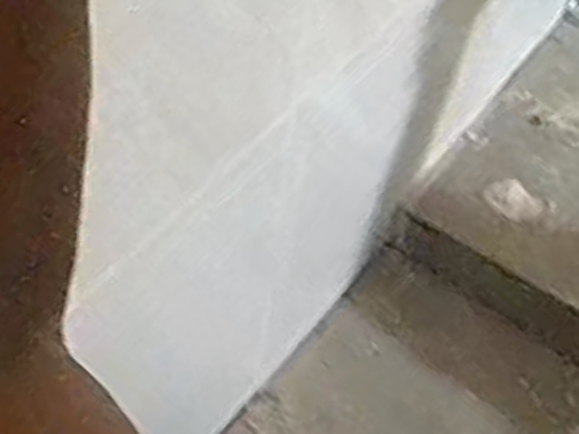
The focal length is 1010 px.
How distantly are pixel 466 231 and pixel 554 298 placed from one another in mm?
113

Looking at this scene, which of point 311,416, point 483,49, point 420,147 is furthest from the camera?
point 483,49

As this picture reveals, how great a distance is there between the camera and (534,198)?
1164mm

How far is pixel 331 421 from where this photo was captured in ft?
3.37

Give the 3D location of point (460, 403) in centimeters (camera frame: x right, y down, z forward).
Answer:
(17.9, 19.6, 110.2)

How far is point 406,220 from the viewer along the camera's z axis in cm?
112.9

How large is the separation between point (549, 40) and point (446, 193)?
1.053 feet

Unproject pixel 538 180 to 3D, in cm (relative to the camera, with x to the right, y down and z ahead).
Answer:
(28.5, -4.3, 118.3)

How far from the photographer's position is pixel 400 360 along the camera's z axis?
1115mm

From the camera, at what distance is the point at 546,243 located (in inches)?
44.25

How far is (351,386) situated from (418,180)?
23.5 cm

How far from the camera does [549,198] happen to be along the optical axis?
1.17 m

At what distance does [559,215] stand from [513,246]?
8.2 cm

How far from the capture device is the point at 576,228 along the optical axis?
1147 millimetres

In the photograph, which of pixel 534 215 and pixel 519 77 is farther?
pixel 519 77

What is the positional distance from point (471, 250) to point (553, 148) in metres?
0.20

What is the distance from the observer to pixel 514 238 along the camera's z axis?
112.2 centimetres

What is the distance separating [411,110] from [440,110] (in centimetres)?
8.0

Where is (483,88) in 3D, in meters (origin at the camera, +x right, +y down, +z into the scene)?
(0.234, -0.156, 1.234)

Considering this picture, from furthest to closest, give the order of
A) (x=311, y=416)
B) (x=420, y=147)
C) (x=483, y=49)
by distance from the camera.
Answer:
(x=483, y=49), (x=420, y=147), (x=311, y=416)

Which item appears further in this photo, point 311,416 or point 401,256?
point 401,256

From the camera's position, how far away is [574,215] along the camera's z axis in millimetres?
1161

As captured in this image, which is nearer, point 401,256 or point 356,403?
point 356,403
